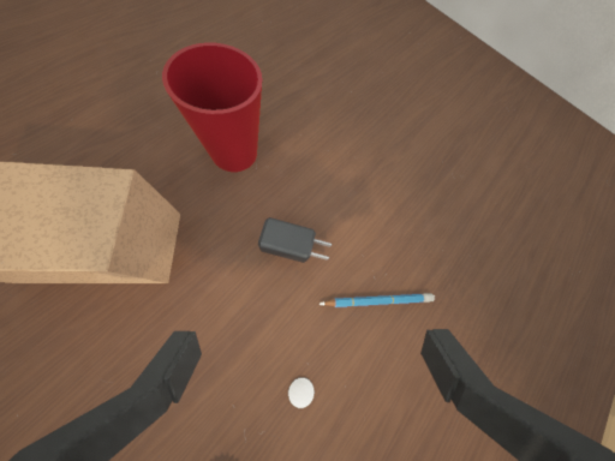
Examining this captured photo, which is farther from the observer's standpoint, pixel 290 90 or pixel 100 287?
pixel 290 90

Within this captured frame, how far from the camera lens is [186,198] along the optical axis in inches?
8.52

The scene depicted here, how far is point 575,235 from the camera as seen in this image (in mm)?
267

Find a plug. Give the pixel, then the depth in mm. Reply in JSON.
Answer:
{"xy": [288, 240], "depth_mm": 191}

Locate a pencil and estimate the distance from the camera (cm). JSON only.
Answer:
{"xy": [380, 300], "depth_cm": 20.4}

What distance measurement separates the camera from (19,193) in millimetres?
127

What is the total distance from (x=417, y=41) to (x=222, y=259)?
0.419 m

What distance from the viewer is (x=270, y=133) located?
25.3 cm

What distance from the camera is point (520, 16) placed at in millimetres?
322

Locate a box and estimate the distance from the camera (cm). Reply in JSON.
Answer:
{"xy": [83, 226], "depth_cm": 12.6}

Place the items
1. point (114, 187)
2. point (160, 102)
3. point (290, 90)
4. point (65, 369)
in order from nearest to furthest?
point (114, 187), point (65, 369), point (160, 102), point (290, 90)

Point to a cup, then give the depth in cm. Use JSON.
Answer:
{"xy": [218, 89], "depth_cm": 19.6}

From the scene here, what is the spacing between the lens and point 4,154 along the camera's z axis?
0.206 m

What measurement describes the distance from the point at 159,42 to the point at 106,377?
352 millimetres

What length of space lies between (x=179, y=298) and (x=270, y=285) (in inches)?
2.98

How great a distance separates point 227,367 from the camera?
7.02 inches

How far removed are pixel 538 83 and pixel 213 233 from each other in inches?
20.50

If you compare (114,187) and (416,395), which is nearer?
(114,187)

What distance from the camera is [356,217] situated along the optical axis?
23.5 cm

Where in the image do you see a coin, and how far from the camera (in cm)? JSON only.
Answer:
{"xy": [300, 391], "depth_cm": 17.8}

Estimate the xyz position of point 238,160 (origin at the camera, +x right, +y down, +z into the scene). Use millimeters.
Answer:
(-65, -66, 211)

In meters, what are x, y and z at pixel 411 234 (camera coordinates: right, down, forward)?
(0.109, 0.004, 0.237)
